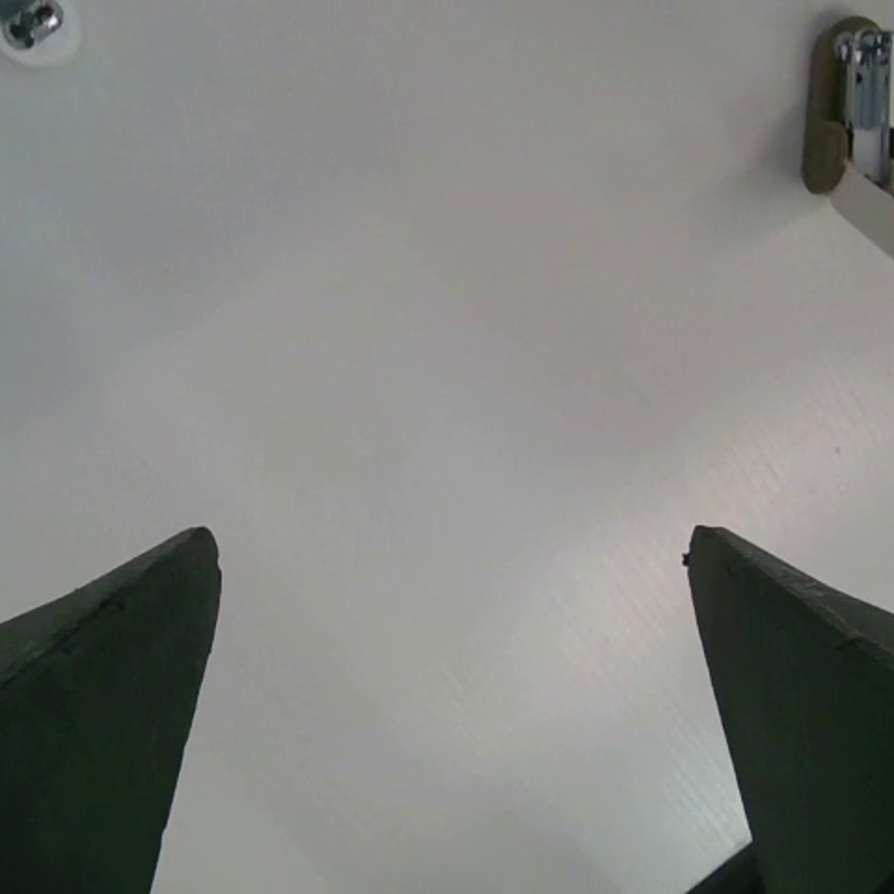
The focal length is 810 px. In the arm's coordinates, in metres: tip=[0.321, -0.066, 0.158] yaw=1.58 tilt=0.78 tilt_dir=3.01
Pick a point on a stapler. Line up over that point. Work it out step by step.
Stapler: at (868, 142)
Spot straight below the gripper: (401, 456)
Offset right in the image ≈ 0.169 m
Offset up in the image ≈ 0.112 m
Image right, in the arm's axes = (cos(yaw), sin(yaw)) = (cos(1.58), sin(1.58)) = (-0.009, 1.000)
Image up, in the arm's axes = (-sin(yaw), cos(yaw)) = (-1.000, -0.009)
Move = offset right × image right + offset up × image up = 0.169 × (-0.009, 1.000) + 0.112 × (-1.000, -0.009) = (-0.114, 0.168) m
Target = tip + move = (0.321, -0.066) + (-0.114, 0.168) = (0.207, 0.102) m
Distance to move = √((-0.114)² + 0.168²) = 0.203 m
Lined up already (within 0.02 m)? 0.203 ≥ 0.02, so no
